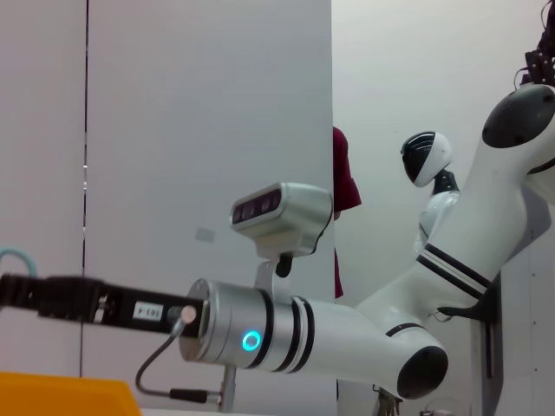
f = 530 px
In this image, the depth of the spot at 368,43 is roughly 8 feet.
Measured point to point, the spot at 420,60 and the spot at 101,150 are 7 feet apart.
The estimated distance from the spot at 179,148 to the spot at 368,43 is 6 feet.
The offset in depth of the spot at 420,60 relative to the spot at 179,148 is 5 feet.
In this image, the depth of the spot at 359,296 is roughly 8 feet.
